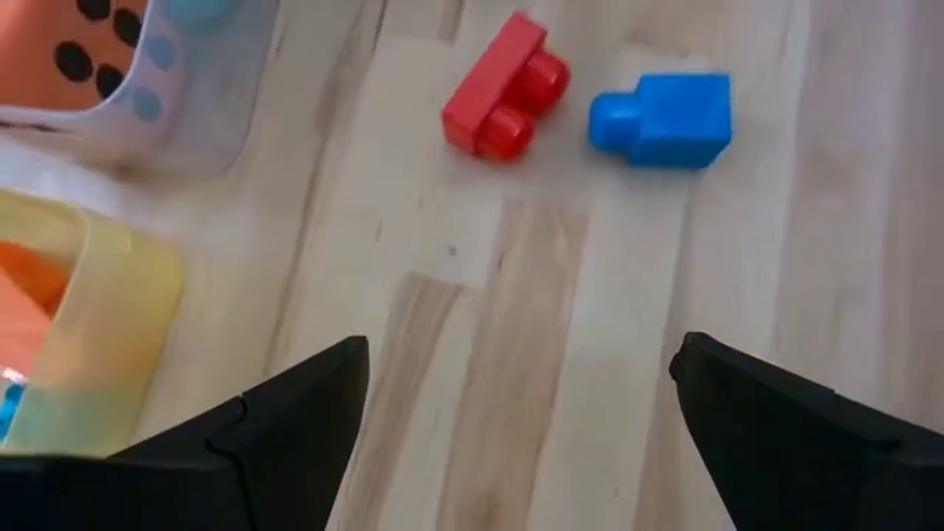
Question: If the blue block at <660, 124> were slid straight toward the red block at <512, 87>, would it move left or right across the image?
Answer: Left.

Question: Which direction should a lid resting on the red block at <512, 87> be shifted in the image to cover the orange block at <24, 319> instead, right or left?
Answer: Left.

